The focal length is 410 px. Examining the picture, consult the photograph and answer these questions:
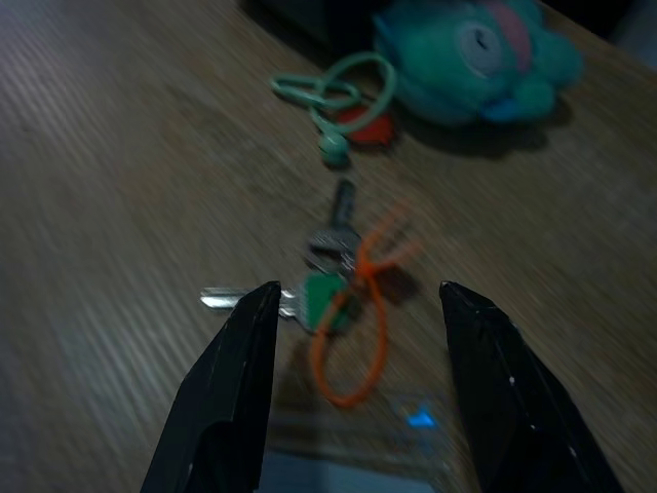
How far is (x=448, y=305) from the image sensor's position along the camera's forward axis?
10.7cm

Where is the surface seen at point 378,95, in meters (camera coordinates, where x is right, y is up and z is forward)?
(0.023, 0.072, 0.199)

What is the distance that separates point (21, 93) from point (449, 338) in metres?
0.20

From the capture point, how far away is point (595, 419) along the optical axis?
13.1 centimetres

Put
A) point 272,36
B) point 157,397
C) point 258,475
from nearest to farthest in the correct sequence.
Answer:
point 258,475 → point 157,397 → point 272,36

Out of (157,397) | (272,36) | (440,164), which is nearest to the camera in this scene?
(157,397)

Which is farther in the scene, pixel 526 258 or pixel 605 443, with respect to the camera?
pixel 526 258

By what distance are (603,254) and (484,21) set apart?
10.9 centimetres

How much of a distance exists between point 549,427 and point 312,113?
0.518 feet

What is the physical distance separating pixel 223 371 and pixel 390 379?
73 mm

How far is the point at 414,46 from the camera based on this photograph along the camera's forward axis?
0.550 feet

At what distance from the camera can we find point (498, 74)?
0.17 m

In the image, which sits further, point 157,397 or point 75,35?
point 75,35

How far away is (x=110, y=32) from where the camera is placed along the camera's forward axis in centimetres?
20.9

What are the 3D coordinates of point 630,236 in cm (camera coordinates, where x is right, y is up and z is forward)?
(12.6, 0.4, 17.2)

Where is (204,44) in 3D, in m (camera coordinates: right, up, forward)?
(-0.064, 0.103, 0.211)

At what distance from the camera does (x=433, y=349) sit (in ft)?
0.46

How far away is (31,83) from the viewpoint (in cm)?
18.5

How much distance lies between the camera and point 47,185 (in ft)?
0.52

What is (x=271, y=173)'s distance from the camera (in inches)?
6.83

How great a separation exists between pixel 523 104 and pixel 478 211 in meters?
0.05

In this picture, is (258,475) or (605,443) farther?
(605,443)

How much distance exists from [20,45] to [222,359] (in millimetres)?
209
